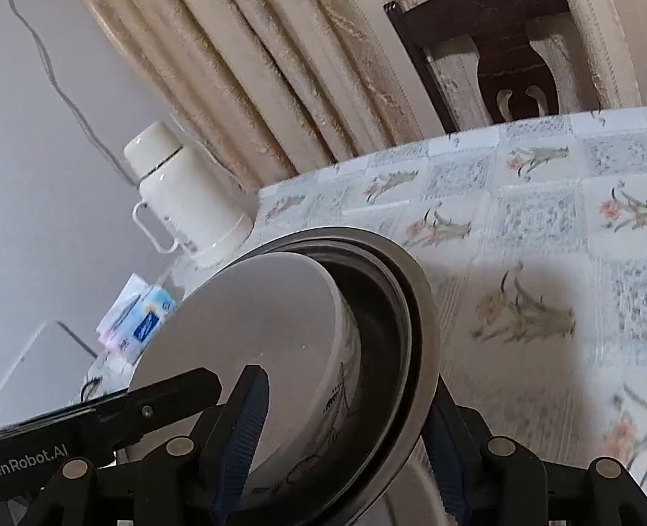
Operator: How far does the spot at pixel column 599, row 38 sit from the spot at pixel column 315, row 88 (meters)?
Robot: 0.611 m
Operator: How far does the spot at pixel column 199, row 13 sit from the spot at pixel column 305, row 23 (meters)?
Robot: 0.302 m
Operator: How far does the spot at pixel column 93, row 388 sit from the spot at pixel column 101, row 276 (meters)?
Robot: 0.603 m
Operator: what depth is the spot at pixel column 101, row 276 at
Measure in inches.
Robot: 39.3 in
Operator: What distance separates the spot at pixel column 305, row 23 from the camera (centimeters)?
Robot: 66.5 cm
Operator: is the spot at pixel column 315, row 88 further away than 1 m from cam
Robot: no
